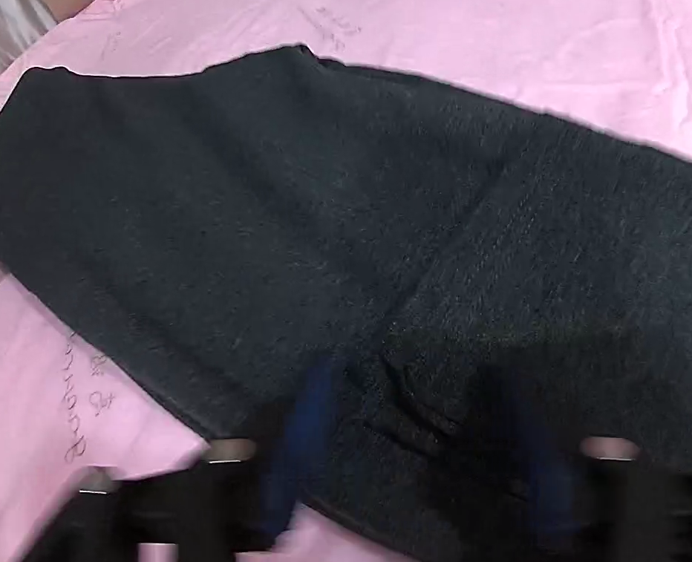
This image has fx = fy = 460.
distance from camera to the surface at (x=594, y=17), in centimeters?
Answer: 25.3 centimeters
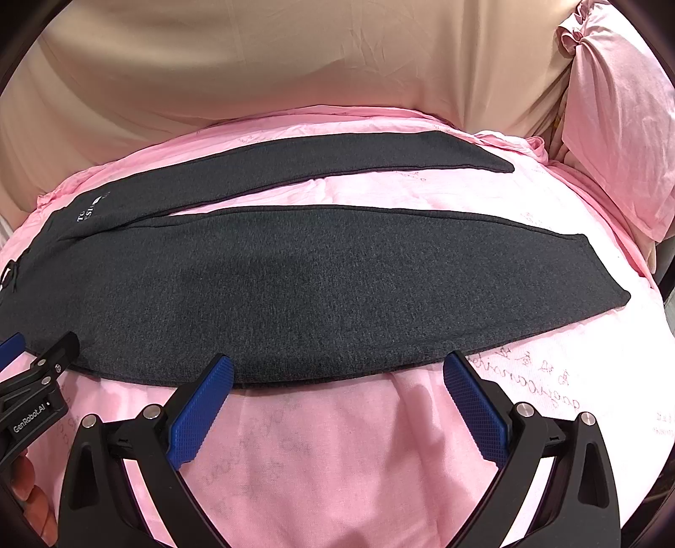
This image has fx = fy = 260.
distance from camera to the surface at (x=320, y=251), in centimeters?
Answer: 20.0 centimeters
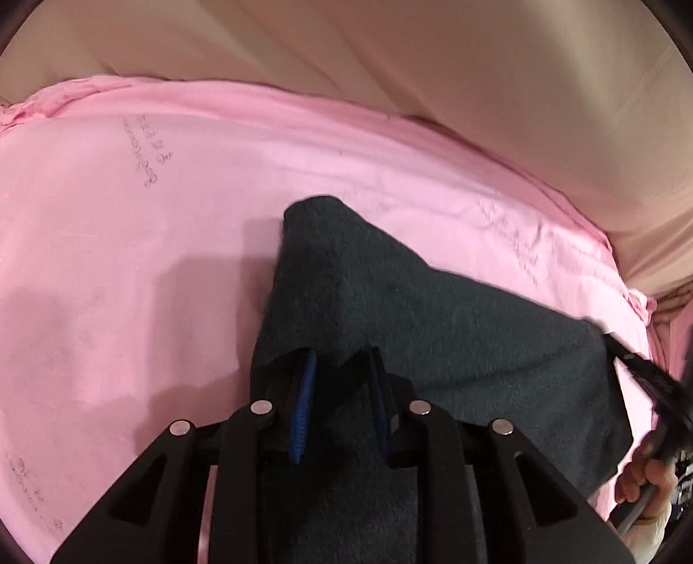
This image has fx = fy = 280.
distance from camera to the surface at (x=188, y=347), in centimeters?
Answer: 11.2 centimeters
